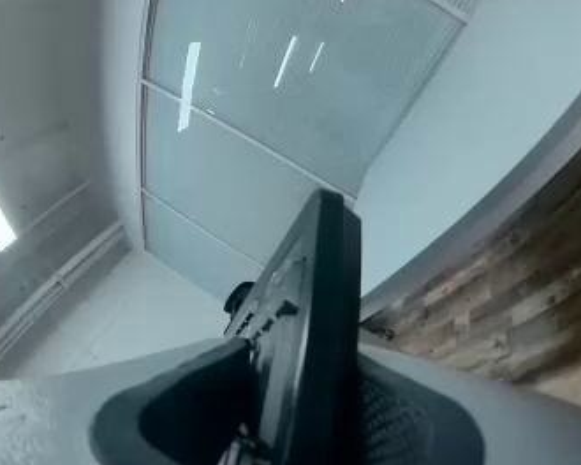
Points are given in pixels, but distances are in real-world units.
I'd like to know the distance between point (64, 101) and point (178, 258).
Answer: about 2170 mm
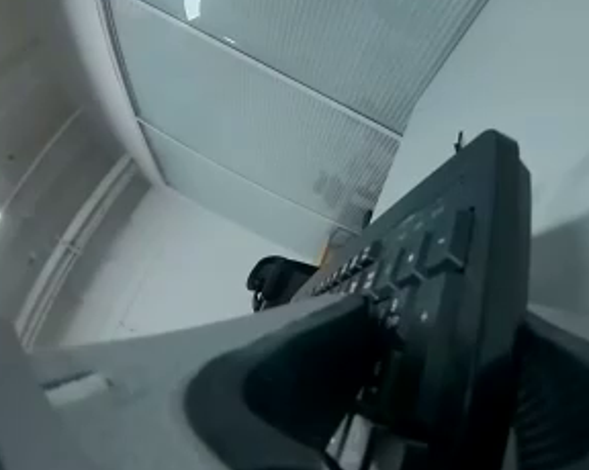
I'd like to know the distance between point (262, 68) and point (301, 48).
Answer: about 248 mm
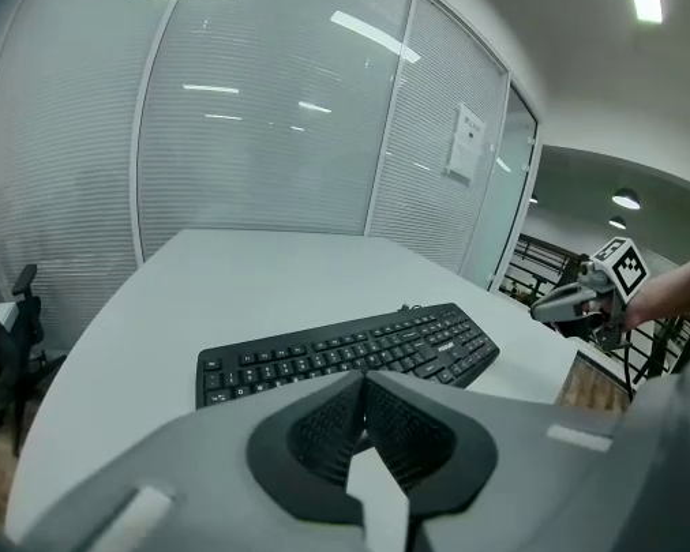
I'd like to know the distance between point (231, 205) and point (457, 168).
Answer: about 1445 mm
